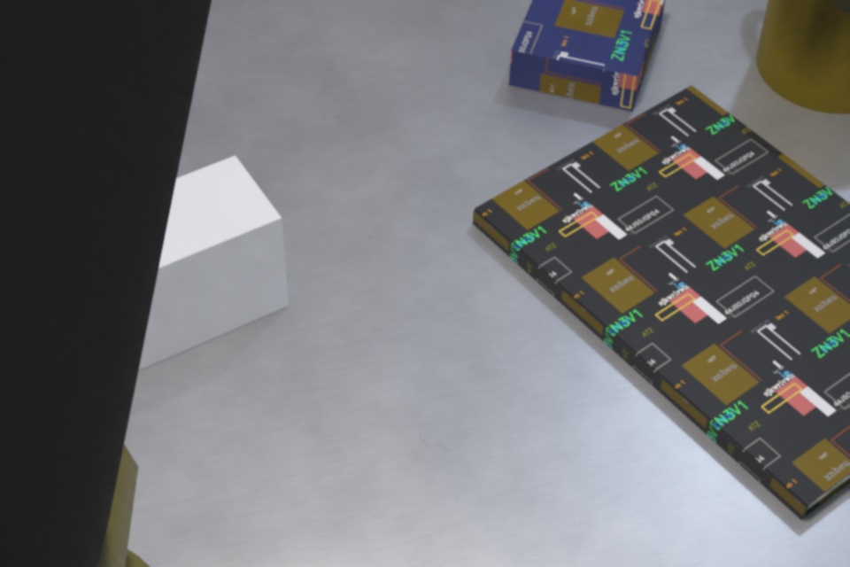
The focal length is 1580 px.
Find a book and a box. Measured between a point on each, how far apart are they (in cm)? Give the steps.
Book: pixel (705, 282), depth ≈ 82.9 cm
Box: pixel (587, 49), depth ≈ 92.7 cm
Difference in the image plane ≈ 14.6 cm
Depth difference = 92.7 - 82.9 = 9.8 cm
Straight-line distance = sqrt(difference in the image plane^2 + depth difference^2) = sqrt(14.6^2 + 9.8^2) = 17.6 cm
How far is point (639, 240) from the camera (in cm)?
84.8
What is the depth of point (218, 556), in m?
0.728
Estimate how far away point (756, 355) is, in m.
0.796
